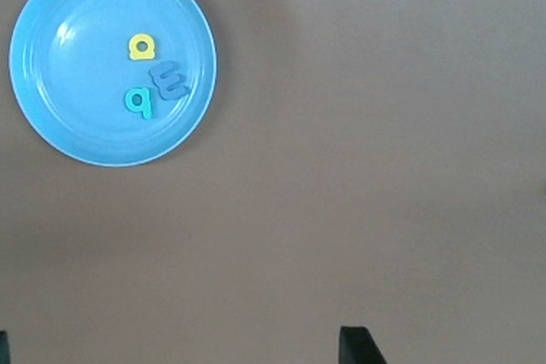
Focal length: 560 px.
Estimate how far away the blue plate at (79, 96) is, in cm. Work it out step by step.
Actual span ≈ 19.8 cm
Opposite edges: (9, 63), (217, 63)
Apparent span = 217 - 9 = 208 px
Depth = focal length · actual span / apparent span = 560 · 19.8 / 208 = 53.3 cm
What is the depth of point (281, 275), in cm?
58.7
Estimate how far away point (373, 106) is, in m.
0.561
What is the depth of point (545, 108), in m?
0.562
